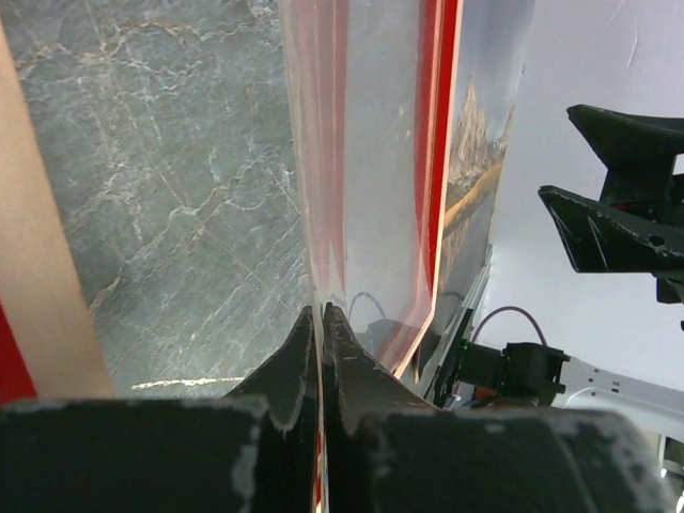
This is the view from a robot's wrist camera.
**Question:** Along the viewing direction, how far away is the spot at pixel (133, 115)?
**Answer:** 123 mm

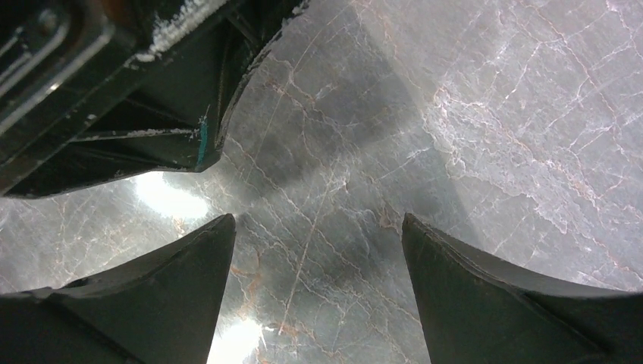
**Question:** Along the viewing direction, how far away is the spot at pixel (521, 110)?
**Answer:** 166 mm

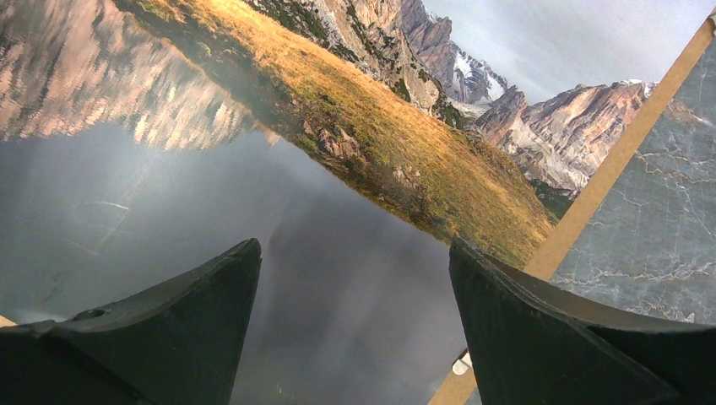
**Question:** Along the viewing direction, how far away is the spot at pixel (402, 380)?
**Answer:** 177 mm

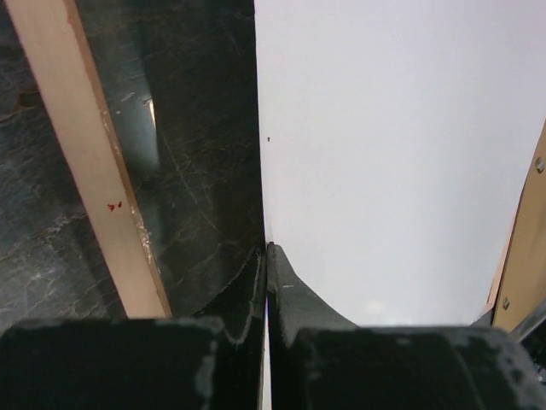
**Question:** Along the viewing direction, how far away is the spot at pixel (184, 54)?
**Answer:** 155 mm

